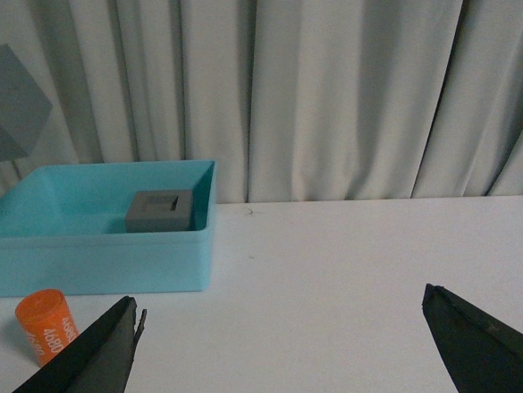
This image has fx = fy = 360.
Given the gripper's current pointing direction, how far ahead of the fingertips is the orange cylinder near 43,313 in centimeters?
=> 17.8 centimetres
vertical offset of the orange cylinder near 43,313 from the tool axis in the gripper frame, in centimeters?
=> 18.5 centimetres down
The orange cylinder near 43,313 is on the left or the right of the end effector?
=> Left
